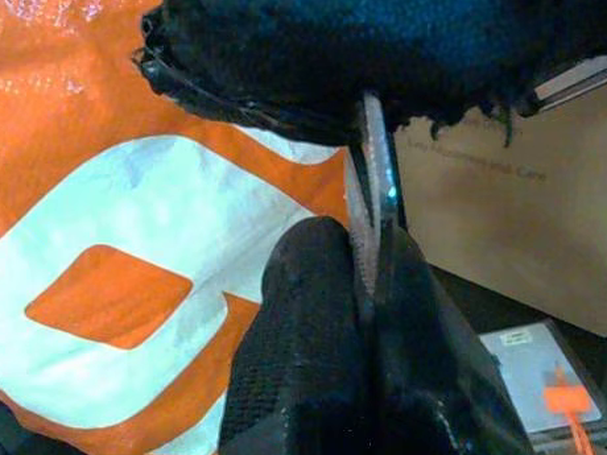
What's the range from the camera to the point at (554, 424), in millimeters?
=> 315
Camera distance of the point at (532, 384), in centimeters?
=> 33.8
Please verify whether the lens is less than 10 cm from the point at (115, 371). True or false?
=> False.
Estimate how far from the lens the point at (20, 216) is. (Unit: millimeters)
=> 248
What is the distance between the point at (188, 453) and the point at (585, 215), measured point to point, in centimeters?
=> 29.6
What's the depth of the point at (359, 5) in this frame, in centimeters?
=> 6.0
